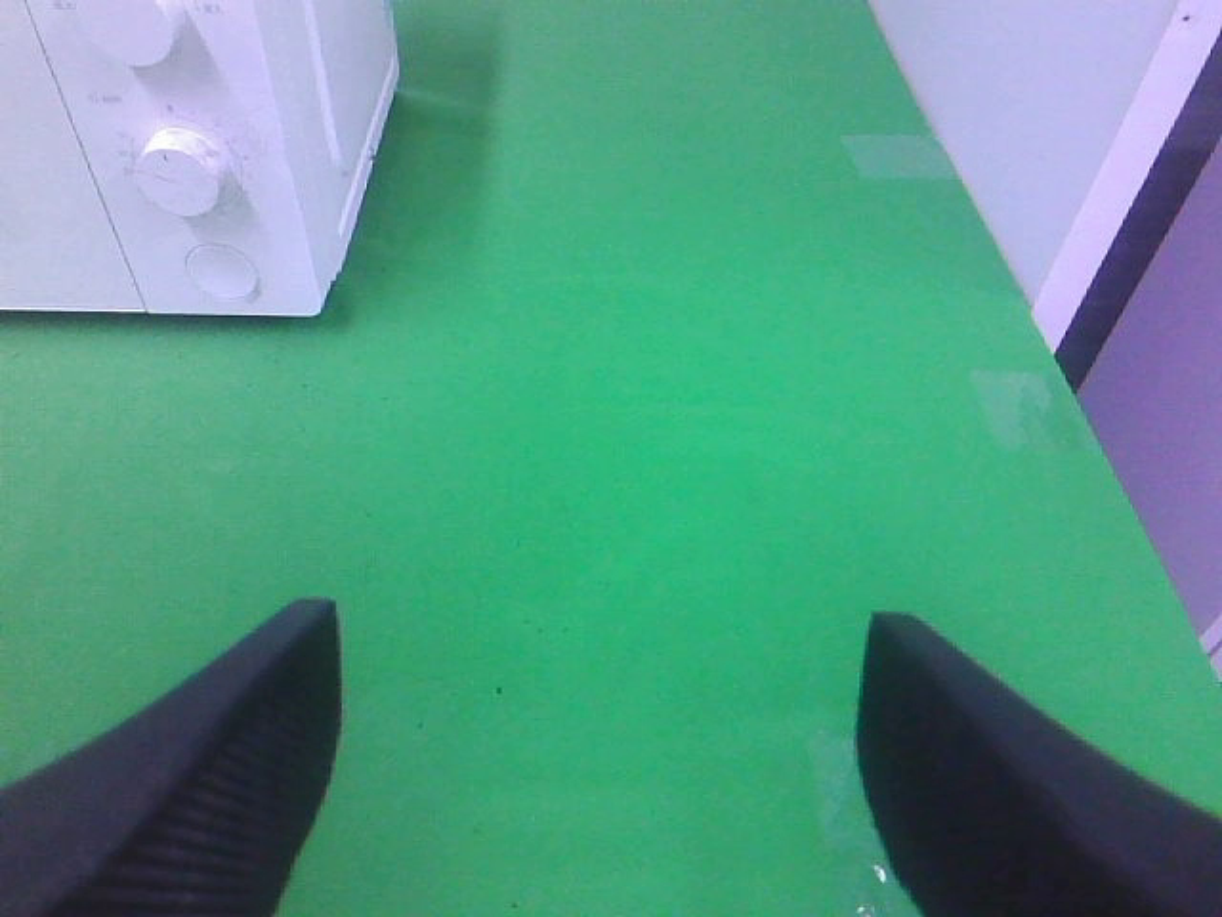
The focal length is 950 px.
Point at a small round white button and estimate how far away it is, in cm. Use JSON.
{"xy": [180, 167], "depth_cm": 42.9}
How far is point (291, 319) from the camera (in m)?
0.534
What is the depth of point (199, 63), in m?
0.410
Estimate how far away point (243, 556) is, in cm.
43.1
